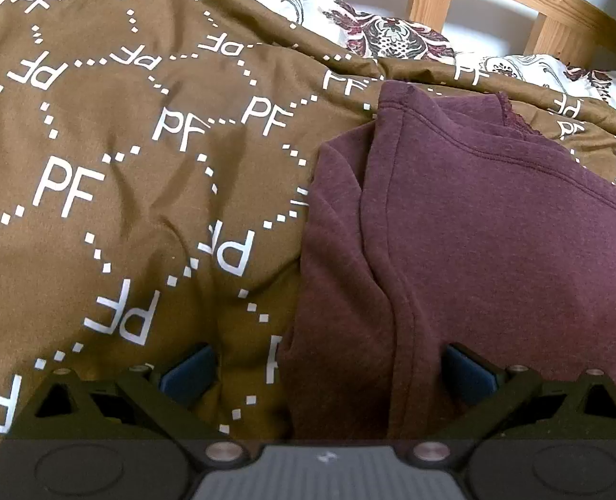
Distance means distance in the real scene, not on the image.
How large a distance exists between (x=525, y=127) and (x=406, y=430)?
229 millimetres

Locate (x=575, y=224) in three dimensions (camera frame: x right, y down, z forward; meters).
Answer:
(0.166, -0.018, 0.174)

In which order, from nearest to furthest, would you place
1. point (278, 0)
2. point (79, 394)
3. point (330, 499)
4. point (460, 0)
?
point (330, 499) < point (79, 394) < point (278, 0) < point (460, 0)

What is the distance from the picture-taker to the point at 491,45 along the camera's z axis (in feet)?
1.266

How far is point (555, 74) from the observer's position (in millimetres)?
326

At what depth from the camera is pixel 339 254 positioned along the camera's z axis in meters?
0.164

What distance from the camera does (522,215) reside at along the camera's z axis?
178 millimetres

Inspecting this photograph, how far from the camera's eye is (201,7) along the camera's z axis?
0.742 ft

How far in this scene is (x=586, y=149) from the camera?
0.763 feet

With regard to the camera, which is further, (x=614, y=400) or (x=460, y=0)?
(x=460, y=0)

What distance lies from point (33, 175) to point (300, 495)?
0.172 m

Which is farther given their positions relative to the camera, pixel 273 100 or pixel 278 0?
pixel 278 0

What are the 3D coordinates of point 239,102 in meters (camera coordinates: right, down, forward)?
(-0.046, -0.098, 0.217)

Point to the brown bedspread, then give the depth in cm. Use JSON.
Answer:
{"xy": [110, 171], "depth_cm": 15.1}

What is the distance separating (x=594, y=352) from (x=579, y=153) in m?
0.192

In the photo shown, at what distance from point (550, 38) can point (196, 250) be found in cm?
51.6

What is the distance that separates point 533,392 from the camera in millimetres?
75

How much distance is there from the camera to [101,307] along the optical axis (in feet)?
0.413
